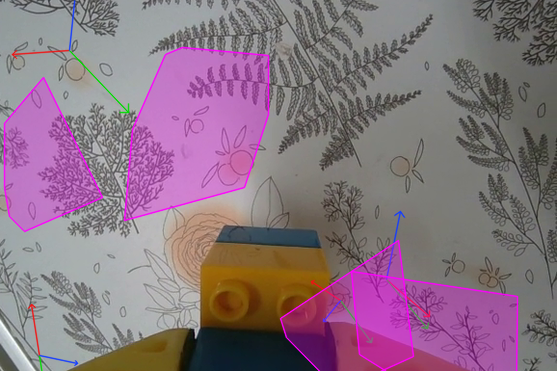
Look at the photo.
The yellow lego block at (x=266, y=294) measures 30 millimetres across.
